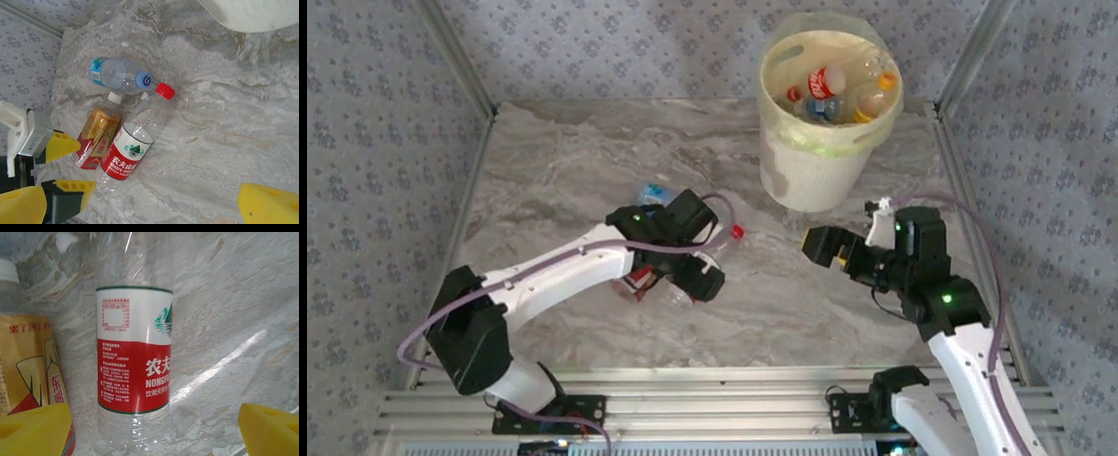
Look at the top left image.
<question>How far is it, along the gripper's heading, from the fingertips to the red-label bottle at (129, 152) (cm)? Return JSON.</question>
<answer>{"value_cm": 21.4}</answer>
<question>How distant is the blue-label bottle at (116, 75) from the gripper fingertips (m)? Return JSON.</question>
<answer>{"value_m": 0.342}</answer>
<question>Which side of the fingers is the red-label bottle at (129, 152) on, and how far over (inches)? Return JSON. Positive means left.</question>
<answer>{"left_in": 0.7}</answer>
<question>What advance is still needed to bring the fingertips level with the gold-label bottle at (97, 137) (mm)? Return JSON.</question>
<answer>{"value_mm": 292}</answer>
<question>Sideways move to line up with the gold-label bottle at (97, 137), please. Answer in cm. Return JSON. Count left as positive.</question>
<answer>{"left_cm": 9.1}</answer>
